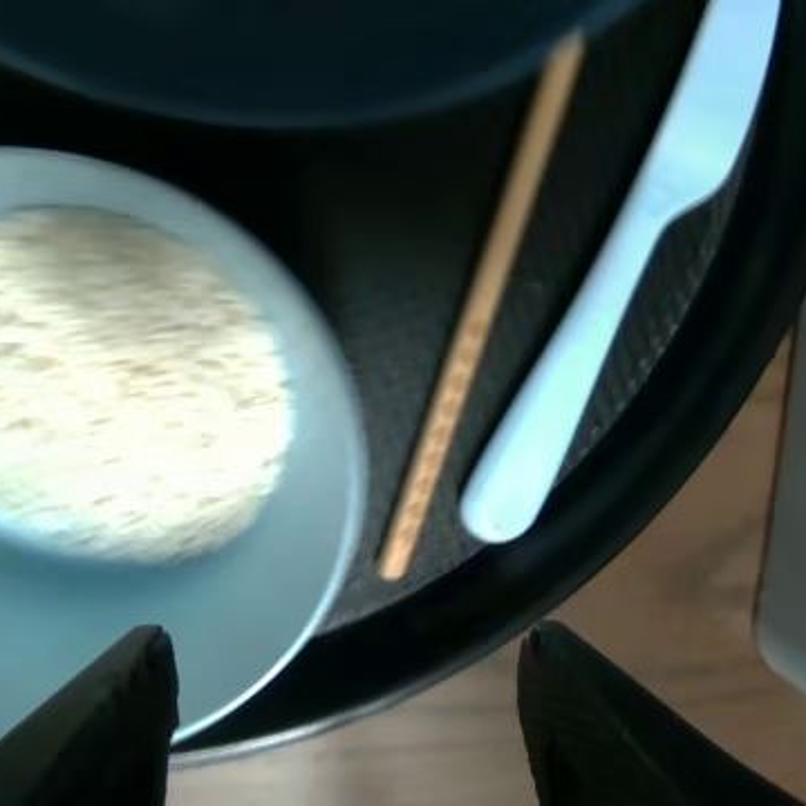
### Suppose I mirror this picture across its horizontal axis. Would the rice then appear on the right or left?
left

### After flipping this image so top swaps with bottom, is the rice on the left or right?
left

